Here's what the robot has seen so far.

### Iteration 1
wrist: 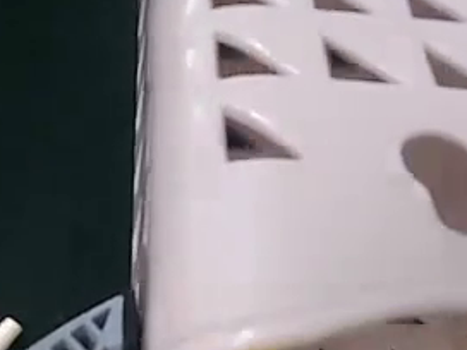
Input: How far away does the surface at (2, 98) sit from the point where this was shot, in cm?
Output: 20.3 centimetres.
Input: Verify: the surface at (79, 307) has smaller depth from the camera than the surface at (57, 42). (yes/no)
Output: Yes.

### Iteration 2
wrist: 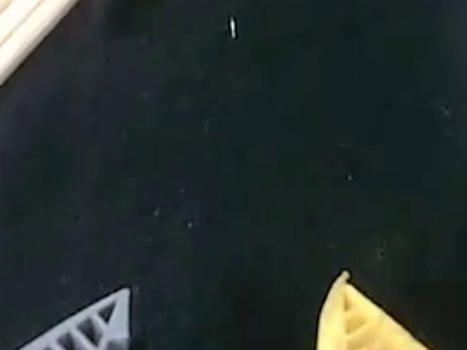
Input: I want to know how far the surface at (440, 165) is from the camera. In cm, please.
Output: 15.9 centimetres.
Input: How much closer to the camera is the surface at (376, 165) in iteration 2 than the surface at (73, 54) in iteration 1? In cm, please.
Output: 5.4 centimetres.
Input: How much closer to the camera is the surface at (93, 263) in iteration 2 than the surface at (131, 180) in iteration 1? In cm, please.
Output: 4.3 centimetres.
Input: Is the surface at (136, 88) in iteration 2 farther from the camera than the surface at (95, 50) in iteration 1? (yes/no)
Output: No.
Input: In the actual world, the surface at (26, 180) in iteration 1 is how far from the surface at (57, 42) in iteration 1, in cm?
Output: 4.5 centimetres.
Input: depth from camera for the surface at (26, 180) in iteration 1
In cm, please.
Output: 19.2 centimetres.
